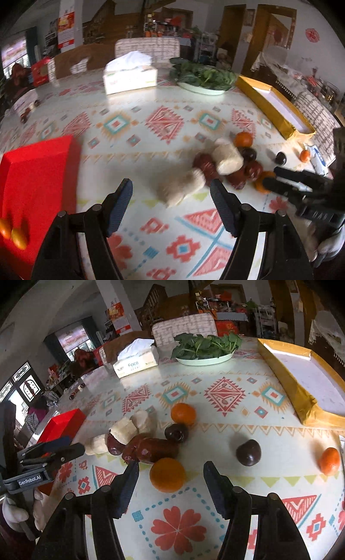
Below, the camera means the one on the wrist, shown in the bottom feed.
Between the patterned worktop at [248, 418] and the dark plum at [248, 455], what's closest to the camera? The dark plum.
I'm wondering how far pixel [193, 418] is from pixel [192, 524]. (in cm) About 12.5 cm.
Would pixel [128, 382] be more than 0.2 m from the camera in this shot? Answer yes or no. Yes.
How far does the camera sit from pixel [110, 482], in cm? About 15.8 cm.
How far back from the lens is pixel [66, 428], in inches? About 9.7 in.
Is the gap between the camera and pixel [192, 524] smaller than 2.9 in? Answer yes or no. No.
